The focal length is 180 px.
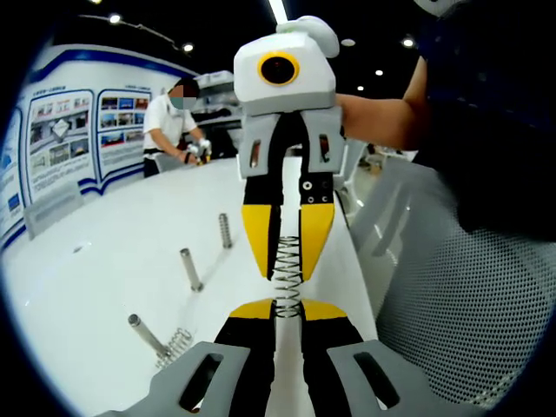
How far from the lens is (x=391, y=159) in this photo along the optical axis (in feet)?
0.992

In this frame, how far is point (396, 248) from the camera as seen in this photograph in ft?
0.746

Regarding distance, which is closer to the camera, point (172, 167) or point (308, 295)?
point (308, 295)

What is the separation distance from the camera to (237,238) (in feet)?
1.065

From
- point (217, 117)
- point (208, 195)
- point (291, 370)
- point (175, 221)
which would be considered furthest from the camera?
point (217, 117)

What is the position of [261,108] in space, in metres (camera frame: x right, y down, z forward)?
(-0.017, -0.084, 0.129)

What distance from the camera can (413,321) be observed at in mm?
134

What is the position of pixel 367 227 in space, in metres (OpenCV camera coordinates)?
(0.157, 0.025, 0.319)

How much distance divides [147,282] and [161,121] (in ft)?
4.346

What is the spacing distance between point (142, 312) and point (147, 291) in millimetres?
38

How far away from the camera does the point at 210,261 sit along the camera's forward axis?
0.259m

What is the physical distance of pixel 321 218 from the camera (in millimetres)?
107

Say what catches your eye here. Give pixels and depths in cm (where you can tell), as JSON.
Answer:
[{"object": "person", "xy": [174, 126], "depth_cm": 114.8}, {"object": "grey mesh chair", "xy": [452, 305]}, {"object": "spring", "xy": [288, 276]}]

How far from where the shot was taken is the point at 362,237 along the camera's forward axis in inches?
12.57

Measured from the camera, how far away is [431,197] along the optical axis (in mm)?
186

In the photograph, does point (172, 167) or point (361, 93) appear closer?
point (172, 167)

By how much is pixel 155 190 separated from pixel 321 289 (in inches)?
31.31

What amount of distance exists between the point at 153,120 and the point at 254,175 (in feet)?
4.565
